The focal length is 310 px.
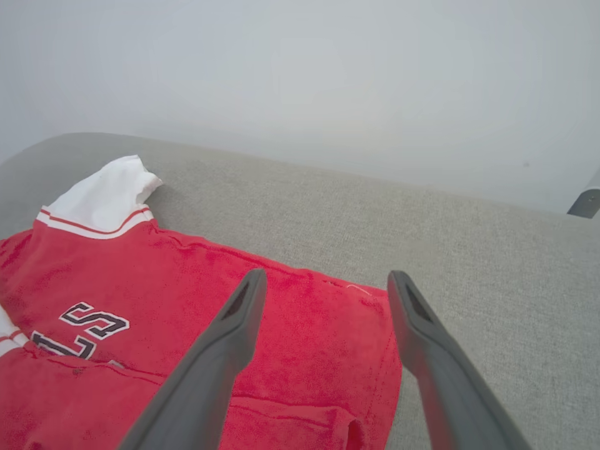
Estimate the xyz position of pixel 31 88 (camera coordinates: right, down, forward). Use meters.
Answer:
(-0.687, -0.350, 0.805)

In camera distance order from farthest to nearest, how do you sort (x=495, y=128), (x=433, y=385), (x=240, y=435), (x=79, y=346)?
(x=495, y=128) > (x=79, y=346) > (x=240, y=435) > (x=433, y=385)

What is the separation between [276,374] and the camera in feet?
0.730

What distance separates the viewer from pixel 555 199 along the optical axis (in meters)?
0.506

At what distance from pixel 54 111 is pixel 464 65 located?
3.156 ft

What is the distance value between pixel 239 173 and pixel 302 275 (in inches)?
8.29

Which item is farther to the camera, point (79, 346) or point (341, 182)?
point (341, 182)

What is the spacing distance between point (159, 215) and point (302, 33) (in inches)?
13.73

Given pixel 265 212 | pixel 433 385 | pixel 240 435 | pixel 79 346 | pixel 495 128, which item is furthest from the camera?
pixel 495 128

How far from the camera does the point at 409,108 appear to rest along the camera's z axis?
49.4 cm

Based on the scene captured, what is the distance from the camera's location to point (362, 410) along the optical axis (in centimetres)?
20.6

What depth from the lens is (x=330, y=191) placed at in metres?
0.386

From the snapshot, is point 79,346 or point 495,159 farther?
point 495,159

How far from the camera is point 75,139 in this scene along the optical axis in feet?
1.879

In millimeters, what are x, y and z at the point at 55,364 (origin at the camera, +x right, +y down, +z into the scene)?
(-186, 106, 241)

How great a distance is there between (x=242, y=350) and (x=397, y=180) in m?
0.569

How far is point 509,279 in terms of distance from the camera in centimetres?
27.4

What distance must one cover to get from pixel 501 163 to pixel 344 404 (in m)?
0.485

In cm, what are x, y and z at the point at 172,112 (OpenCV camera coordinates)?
(-28.1, -24.8, 69.7)

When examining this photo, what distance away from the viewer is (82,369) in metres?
0.236

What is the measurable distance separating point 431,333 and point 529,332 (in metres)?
0.234

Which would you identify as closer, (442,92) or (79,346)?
(79,346)

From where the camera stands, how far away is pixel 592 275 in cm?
27.3
